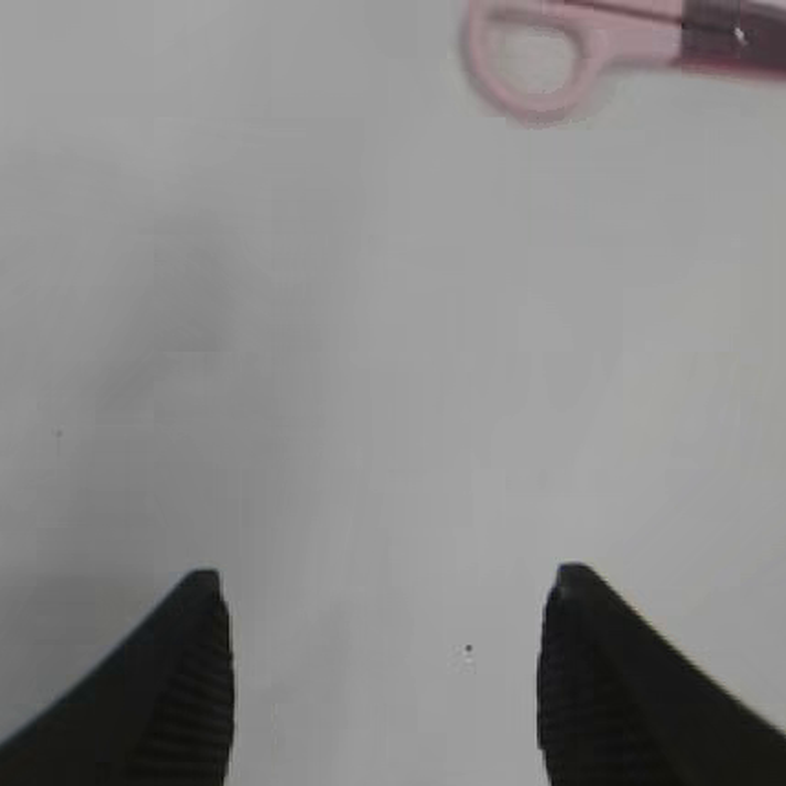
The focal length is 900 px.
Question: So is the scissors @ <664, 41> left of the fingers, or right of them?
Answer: Right

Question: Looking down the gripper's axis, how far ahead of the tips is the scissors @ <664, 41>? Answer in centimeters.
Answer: About 13.8 cm

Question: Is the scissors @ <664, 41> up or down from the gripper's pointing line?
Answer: Up

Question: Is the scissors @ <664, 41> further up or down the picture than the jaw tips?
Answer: Up

